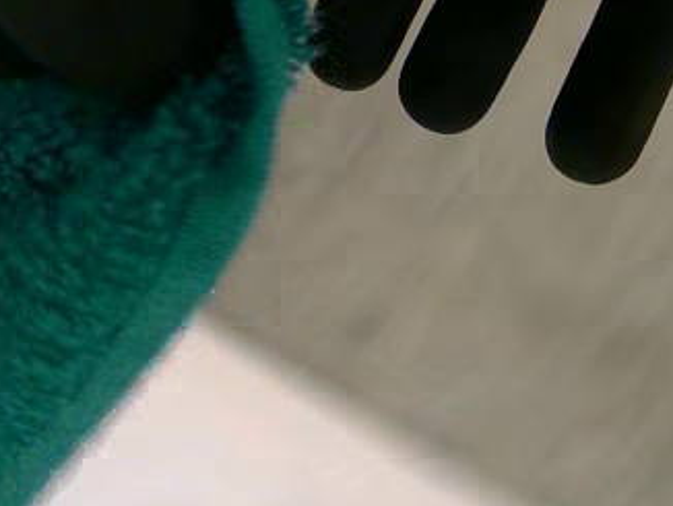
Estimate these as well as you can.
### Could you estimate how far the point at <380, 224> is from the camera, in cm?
66.6 cm.

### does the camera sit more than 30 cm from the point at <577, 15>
Yes.

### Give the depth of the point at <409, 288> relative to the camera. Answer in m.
0.671 m.

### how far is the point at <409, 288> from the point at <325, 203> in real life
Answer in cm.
9.7 cm.

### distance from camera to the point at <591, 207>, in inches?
25.0 in.

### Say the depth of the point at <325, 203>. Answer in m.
0.672 m.

